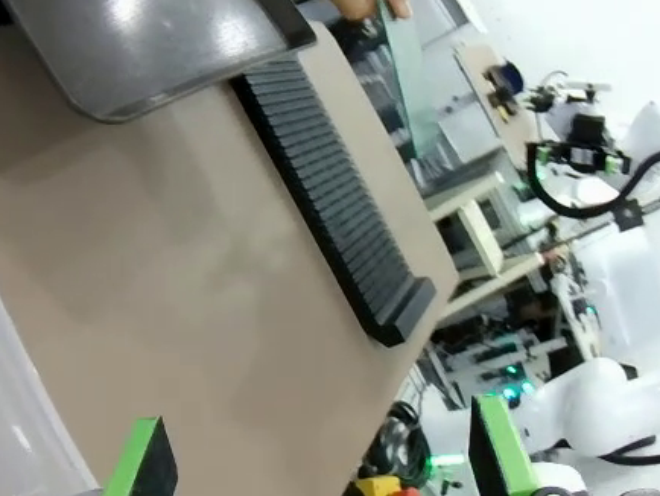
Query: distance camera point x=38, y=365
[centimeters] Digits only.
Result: 35.5
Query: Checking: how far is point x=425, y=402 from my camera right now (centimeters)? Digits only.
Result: 104.7
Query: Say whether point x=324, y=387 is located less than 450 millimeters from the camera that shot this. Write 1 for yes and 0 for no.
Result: 0
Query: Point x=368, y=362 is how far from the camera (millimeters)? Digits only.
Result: 720
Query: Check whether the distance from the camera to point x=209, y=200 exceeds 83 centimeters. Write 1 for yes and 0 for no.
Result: 0
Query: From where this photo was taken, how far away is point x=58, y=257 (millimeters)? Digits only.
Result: 404
